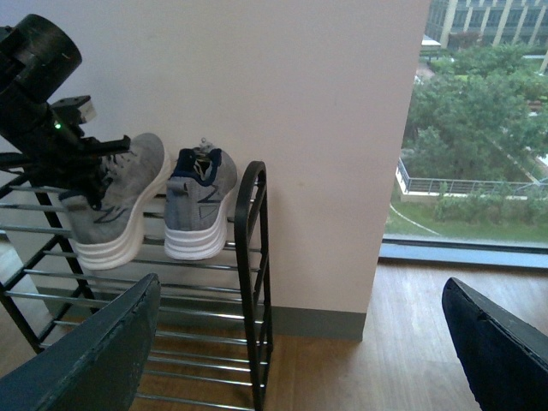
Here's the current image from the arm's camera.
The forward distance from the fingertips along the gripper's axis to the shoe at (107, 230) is 27 cm.
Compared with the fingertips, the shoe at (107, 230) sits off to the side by 21 cm to the left.
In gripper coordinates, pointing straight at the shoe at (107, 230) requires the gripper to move down.
